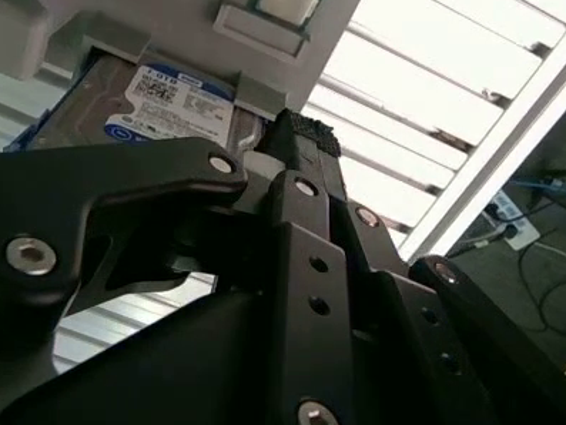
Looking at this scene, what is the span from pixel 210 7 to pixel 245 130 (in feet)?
0.269

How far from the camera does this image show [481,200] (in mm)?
424

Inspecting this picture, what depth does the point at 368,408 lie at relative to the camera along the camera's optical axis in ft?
0.275

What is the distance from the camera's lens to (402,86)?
14.72 inches

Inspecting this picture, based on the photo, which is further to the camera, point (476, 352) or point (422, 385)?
point (476, 352)

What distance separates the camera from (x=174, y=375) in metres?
0.074

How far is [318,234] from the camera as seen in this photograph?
0.369 ft

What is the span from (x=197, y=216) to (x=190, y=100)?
221mm

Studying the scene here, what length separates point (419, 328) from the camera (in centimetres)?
9.4

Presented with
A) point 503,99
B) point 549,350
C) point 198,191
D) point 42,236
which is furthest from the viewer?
point 549,350

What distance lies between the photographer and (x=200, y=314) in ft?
0.283

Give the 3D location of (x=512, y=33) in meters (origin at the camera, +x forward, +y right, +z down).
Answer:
(0.353, 0.145, -0.113)

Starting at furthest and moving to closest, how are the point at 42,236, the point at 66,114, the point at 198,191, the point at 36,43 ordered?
the point at 66,114
the point at 36,43
the point at 198,191
the point at 42,236

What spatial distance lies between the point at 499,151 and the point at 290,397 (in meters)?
0.373

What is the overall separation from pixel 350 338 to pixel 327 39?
0.292 meters

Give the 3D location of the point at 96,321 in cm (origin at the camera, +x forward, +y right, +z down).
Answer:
(50.7, -16.7, 9.8)

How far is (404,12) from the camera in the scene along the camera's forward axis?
345mm

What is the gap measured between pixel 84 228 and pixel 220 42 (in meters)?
0.286

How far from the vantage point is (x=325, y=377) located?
75mm

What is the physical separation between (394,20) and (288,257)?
0.291m

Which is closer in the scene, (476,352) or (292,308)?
(292,308)

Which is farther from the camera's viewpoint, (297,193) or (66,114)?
(66,114)

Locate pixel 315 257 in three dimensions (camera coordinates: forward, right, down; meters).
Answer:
(0.100, 0.006, 0.008)
